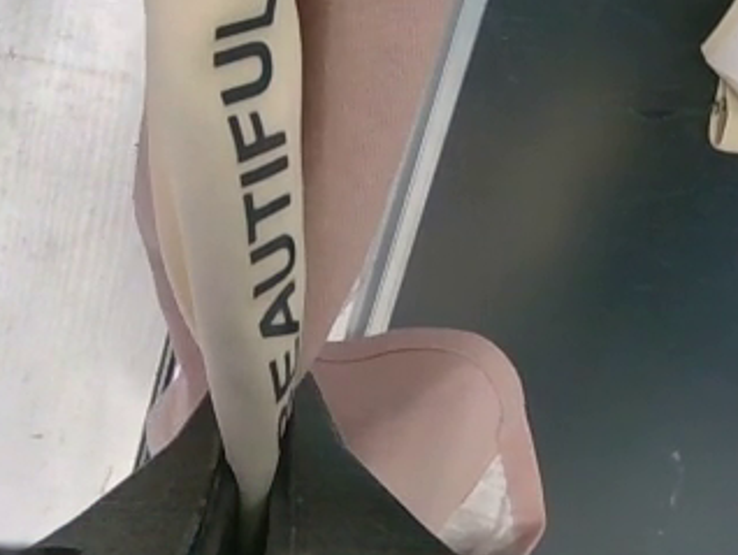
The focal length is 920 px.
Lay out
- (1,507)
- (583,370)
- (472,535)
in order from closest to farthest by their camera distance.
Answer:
(472,535), (1,507), (583,370)

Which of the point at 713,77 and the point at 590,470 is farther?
the point at 590,470

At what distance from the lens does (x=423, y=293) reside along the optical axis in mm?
403

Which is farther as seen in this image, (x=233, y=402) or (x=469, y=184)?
(x=469, y=184)

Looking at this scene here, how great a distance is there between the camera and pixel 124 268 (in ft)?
1.162

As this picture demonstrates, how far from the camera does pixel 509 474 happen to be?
189 millimetres

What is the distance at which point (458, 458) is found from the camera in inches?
7.28

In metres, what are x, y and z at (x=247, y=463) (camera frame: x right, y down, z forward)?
(-0.013, 0.020, 0.100)

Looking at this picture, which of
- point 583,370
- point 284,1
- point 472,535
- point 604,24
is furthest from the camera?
point 583,370

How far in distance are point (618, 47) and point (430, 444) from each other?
0.893 feet

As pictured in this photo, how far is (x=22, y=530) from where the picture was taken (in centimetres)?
36.9

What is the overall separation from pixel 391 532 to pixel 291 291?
0.029 m

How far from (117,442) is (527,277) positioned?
19.4 centimetres

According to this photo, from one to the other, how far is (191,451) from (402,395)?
3.30 inches

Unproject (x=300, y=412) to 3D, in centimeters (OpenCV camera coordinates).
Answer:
(-0.9, 1.8, 12.0)

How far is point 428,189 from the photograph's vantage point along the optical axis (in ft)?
1.277

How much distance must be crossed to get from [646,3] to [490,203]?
0.108 meters

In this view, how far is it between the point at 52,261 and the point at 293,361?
10.45 inches

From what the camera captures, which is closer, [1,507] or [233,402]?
[233,402]

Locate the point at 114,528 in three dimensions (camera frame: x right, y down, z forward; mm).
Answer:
(-23, 23, 82)

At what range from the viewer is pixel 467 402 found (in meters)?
0.188

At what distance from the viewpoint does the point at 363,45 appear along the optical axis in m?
0.096

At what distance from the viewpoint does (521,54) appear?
0.386m
